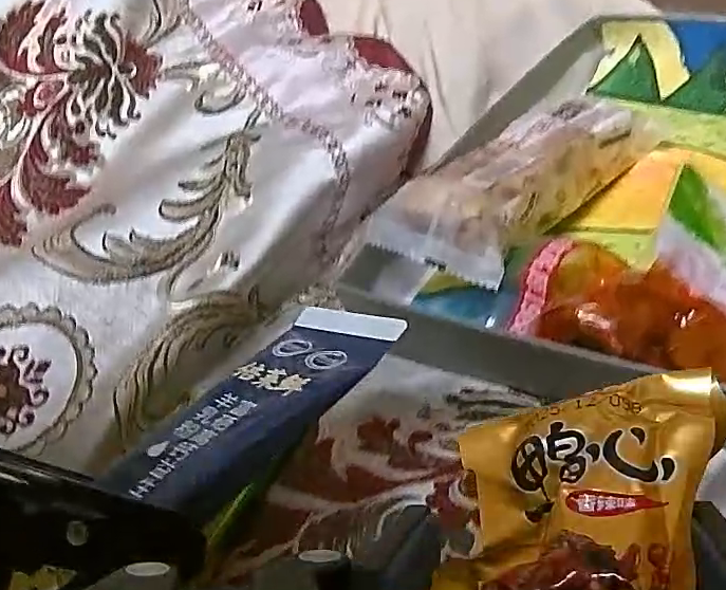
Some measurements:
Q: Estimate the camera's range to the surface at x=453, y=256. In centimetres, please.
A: 29.3
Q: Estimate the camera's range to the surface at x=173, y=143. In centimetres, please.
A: 41.7
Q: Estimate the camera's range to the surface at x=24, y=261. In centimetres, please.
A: 32.5
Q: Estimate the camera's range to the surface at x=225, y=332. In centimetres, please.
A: 33.4
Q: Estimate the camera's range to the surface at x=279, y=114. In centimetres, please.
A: 42.1
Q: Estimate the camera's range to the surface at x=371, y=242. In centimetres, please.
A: 31.2
